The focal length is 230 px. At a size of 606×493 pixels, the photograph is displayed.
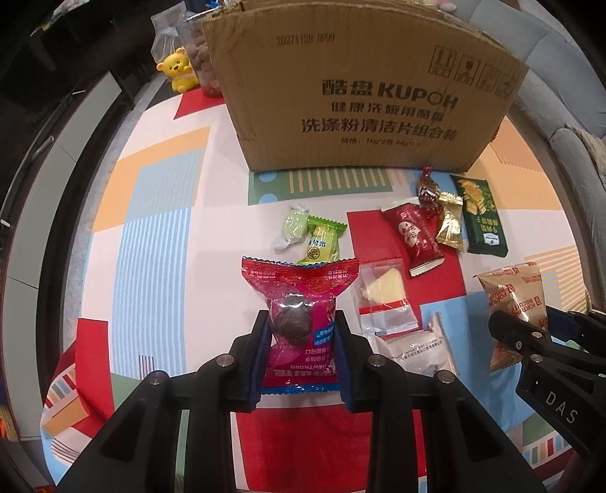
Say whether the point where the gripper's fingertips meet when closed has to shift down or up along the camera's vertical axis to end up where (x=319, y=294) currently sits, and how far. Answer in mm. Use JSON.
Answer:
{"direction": "up", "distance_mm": 19}

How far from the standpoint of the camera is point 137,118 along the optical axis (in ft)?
3.313

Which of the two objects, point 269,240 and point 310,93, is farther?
point 269,240

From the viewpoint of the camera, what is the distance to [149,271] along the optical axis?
195mm

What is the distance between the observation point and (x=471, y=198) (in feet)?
0.594

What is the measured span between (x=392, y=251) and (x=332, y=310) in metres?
0.106

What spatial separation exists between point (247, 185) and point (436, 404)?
0.220 m

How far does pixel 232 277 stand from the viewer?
0.186 metres

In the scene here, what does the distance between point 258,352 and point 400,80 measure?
0.581 ft

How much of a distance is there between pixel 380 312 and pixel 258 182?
0.520ft

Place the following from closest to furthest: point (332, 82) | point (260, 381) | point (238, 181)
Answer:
point (260, 381), point (332, 82), point (238, 181)

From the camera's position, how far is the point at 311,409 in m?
0.148

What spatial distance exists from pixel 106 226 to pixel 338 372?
0.308m

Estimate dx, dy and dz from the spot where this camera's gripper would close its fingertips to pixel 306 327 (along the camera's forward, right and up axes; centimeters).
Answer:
(-3.5, 0.3, 0.6)

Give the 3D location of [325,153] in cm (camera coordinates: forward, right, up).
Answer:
(18.8, 2.2, 9.0)

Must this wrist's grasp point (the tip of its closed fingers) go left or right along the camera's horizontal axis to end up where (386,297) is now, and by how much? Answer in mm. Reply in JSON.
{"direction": "right", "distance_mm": 63}

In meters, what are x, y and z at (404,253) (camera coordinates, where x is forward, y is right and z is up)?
(0.181, 0.087, 0.004)

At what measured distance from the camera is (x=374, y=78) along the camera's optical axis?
0.113m

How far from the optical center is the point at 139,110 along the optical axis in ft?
3.426

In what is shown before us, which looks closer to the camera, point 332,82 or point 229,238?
point 332,82

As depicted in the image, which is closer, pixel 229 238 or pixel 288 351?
pixel 288 351

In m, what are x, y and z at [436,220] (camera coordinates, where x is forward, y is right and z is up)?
(0.187, 0.126, 0.035)

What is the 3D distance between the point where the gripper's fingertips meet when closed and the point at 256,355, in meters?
0.053

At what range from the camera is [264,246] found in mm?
192

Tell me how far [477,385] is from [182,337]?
0.857 ft

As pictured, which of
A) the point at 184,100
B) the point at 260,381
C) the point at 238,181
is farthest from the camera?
the point at 184,100

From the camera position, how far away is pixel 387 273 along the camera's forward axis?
0.549 ft
